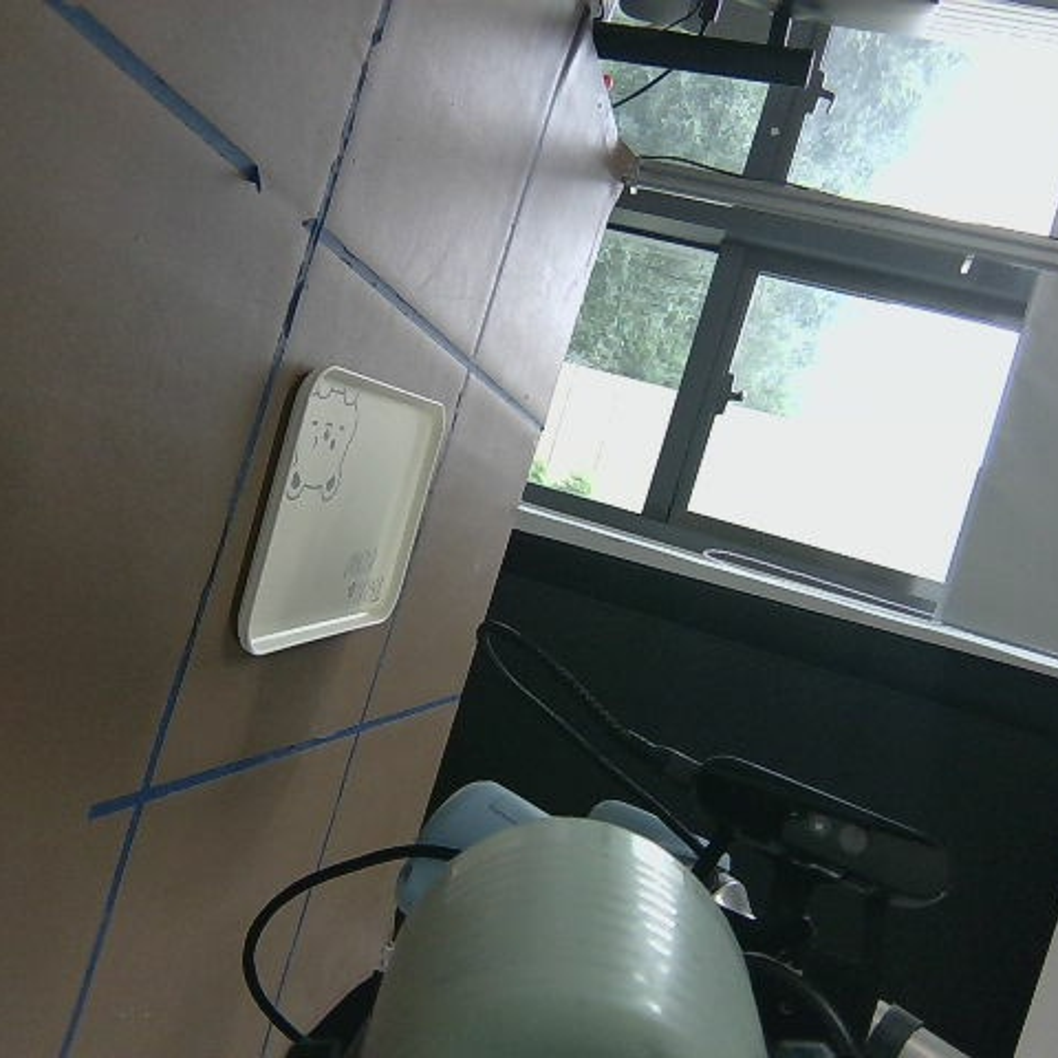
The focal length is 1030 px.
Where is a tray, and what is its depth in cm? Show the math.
Location: (360, 452)
Edges: (308, 641), (379, 381)
Apparent size = √((379 - 308)² + (641 - 381)²) = 270 px
True size ≈ 22.3 cm
Distance from the camera = focal length · true size / apparent size = 1030 · 22.3 / 270 = 85.1 cm
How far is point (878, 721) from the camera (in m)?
2.08
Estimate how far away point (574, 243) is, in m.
1.32
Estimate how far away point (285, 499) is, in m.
0.75
